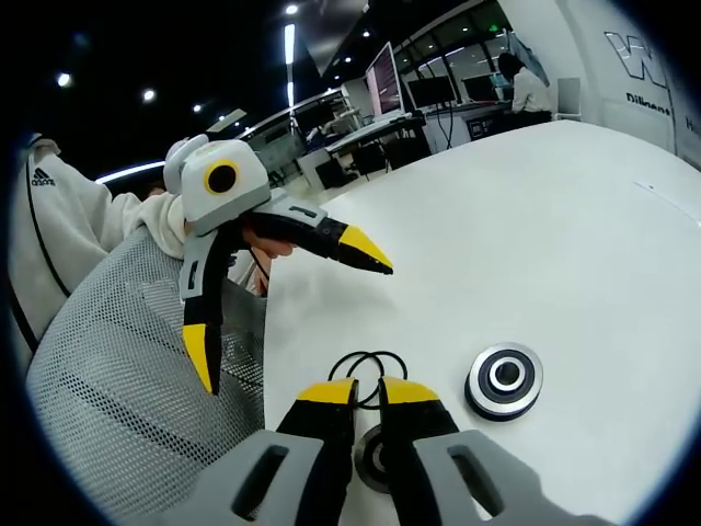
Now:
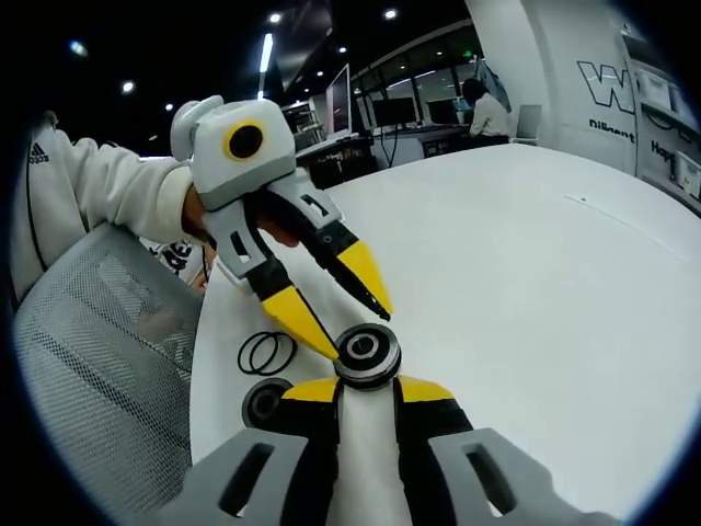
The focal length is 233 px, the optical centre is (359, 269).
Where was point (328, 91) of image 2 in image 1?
[368, 72]
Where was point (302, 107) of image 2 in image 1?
[335, 95]
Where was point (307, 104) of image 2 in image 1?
[339, 91]
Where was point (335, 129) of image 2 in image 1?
[383, 111]
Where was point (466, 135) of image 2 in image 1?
[508, 111]
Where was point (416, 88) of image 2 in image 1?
[449, 66]
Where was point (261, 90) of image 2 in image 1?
[290, 81]
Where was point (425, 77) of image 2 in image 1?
[455, 54]
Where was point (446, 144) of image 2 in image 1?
[490, 121]
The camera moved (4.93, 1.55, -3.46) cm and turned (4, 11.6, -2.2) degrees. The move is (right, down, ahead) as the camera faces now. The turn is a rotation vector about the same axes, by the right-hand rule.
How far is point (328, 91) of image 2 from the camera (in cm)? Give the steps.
Same point in image 1: (368, 72)
Lens distortion: too large to triangulate
Estimated depth ≈ 69.9 cm
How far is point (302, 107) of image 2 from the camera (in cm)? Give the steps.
Same point in image 1: (335, 95)
Lens distortion: too large to triangulate
Estimated depth ≈ 343.4 cm
